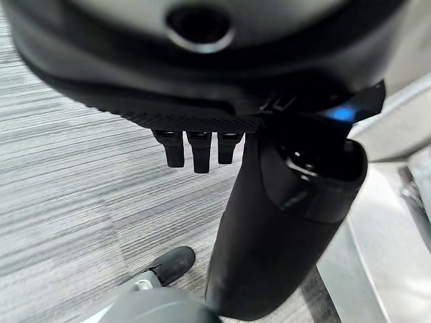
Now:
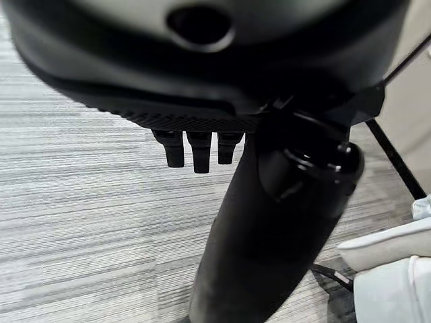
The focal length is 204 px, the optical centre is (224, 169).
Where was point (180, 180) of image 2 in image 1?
[123, 134]
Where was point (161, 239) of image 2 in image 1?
[113, 198]
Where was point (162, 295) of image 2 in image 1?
[126, 247]
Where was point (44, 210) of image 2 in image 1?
out of view
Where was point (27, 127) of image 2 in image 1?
out of view
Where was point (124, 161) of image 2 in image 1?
[50, 122]
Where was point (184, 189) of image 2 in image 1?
[129, 144]
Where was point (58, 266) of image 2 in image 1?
[5, 240]
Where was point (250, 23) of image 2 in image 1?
on the gripper
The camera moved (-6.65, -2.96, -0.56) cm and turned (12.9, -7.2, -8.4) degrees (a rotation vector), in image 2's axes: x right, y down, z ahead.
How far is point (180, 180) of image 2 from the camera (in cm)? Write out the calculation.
In image 1: (123, 134)
Lens distortion: small
Without the rotation = (123, 134) rotated by (-12.9, 7.2, 8.4) degrees = (157, 169)
Parallax in x = 157 - 180 = -23 px
Pixels from centre = 157 - 224 = -67 px
Depth = (focal length * move right - pixels from centre * move ahead) / parallax = (204 * (-6.65) - (-67) * (-0.56)) / (-23) = (-1356.6 - 37.52) / (-23) = -1394.12 / (-23) = 60.6 cm
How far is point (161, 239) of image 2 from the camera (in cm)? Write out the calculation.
In image 1: (113, 198)
Lens distortion: small
Without the rotation = (113, 198) rotated by (-12.9, 7.2, 8.4) degrees = (134, 229)
Parallax in x = 134 - 161 = -27 px
Pixels from centre = 134 - 224 = -90 px
Depth = (focal length * move right - pixels from centre * move ahead) / parallax = (204 * (-6.65) - (-90) * (-0.56)) / (-27) = (-1356.6 - 50.4) / (-27) = -1407 / (-27) = 52.1 cm
